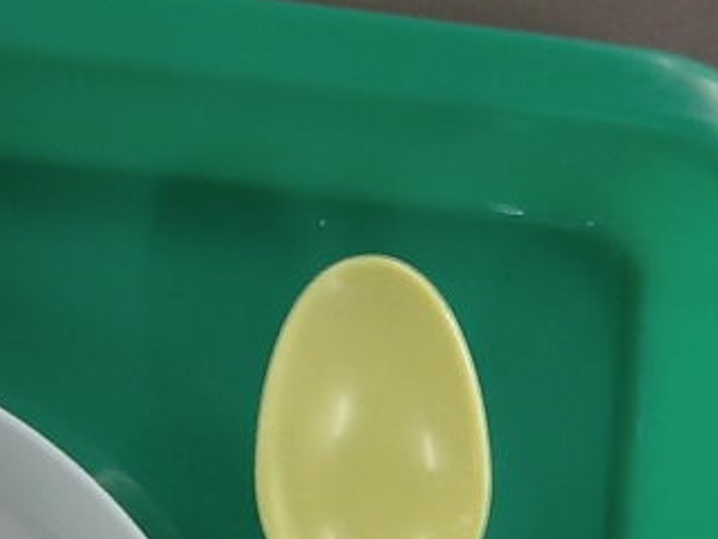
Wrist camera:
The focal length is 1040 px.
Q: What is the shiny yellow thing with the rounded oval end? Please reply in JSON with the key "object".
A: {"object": "spoon"}
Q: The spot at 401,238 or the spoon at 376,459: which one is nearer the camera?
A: the spoon at 376,459
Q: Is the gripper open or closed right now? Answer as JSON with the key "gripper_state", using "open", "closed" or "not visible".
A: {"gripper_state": "not visible"}
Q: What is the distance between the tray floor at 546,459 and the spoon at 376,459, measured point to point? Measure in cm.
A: approximately 4.8 centimetres
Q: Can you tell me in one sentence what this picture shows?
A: The rounded end of a yellow spoon lies in a green tray, with the curved edge of a white or grey dish, probably a plate, at the lower left.
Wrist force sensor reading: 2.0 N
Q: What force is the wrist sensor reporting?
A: 2.0 N
